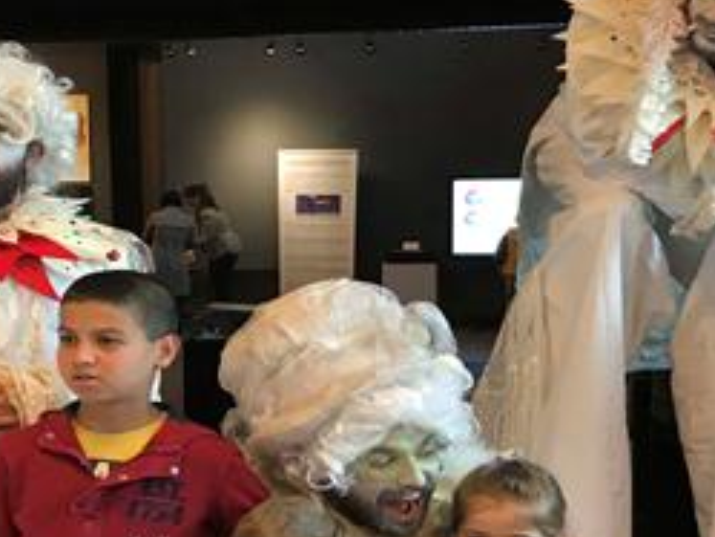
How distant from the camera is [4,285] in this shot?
252 cm

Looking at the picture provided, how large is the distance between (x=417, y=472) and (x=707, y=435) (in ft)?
2.97

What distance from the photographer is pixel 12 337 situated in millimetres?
2513

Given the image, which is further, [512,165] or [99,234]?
[512,165]

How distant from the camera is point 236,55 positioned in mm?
10641

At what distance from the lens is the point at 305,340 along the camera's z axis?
2279 mm

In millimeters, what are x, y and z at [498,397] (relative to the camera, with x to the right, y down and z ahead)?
(299, 276, 2946)

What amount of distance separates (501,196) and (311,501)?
8.72 meters

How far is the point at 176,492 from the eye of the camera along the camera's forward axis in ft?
6.98

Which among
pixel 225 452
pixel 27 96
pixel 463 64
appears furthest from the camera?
pixel 463 64

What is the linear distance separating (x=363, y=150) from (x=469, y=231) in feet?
3.36

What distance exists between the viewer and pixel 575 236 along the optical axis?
9.39ft

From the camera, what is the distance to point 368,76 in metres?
10.6

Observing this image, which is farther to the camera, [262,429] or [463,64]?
[463,64]

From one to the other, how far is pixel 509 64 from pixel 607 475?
7.98 m

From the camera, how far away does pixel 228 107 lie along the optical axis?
10.7 meters

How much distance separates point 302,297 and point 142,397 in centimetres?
35

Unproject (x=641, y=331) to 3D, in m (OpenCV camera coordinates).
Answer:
(0.59, 0.13, 2.90)

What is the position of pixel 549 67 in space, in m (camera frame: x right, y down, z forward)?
(1.43, -1.49, 10.49)

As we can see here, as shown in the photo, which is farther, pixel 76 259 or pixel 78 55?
pixel 78 55

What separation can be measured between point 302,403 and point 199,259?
7.23 meters

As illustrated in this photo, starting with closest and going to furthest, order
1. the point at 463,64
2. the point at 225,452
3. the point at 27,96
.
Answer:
the point at 225,452 < the point at 27,96 < the point at 463,64

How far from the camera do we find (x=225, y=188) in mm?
10747
